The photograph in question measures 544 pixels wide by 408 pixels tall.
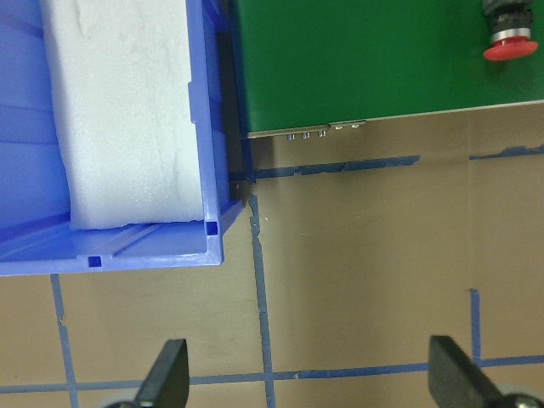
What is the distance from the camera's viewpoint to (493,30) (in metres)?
0.329

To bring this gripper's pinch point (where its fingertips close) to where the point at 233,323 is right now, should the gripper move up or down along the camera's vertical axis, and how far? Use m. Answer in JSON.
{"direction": "down", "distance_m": 0.080}

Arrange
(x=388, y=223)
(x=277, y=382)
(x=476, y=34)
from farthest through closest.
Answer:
(x=277, y=382) → (x=388, y=223) → (x=476, y=34)

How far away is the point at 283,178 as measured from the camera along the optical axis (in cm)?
43.4

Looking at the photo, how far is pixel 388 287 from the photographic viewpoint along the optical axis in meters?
0.447

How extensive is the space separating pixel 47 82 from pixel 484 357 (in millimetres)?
563

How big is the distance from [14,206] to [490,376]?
1.740 ft

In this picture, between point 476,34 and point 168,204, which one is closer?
point 476,34

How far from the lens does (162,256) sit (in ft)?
1.005

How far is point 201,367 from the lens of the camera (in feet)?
1.537

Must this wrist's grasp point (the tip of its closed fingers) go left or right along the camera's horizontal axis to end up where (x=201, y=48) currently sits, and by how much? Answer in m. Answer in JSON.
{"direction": "left", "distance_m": 0.065}

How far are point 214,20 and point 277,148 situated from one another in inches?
5.49

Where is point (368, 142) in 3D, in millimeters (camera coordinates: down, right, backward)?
(-68, 102, -425)

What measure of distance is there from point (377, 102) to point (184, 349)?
0.280 metres

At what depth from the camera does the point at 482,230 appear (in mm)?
434

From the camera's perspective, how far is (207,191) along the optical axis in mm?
300

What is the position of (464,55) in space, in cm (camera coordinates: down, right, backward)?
(-13.0, 16.4, -34.0)

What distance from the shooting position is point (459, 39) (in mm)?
339

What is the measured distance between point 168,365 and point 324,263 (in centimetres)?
33.4

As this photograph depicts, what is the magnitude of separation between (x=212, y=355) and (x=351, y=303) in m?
0.174

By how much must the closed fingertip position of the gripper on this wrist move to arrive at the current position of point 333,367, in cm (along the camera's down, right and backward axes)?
(13.3, 5.7, -30.2)

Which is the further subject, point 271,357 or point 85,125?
point 271,357

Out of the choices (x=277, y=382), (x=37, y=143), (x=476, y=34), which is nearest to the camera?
(x=476, y=34)

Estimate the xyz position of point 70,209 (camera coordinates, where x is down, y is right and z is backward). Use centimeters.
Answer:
(0.4, -21.3, -41.2)

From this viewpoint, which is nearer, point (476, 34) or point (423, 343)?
point (476, 34)

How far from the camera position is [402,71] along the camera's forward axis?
34.3cm

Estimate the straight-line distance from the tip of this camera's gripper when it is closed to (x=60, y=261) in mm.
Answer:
236
